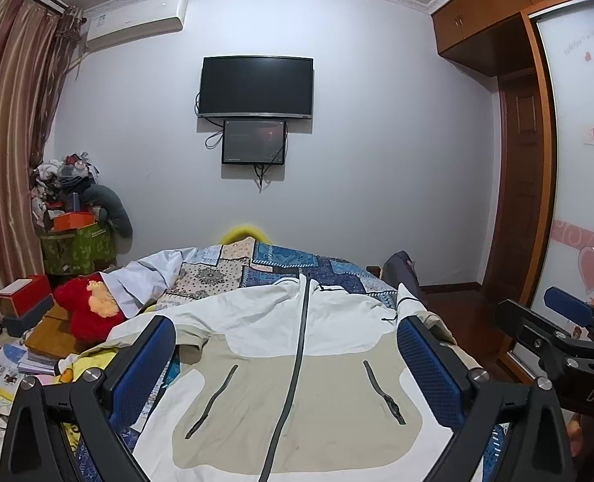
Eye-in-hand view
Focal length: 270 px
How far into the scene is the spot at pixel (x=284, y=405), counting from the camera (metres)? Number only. 0.39
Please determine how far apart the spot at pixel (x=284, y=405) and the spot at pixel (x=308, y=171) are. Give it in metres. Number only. 1.57
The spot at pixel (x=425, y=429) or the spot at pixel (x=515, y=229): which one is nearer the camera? spot at pixel (x=425, y=429)
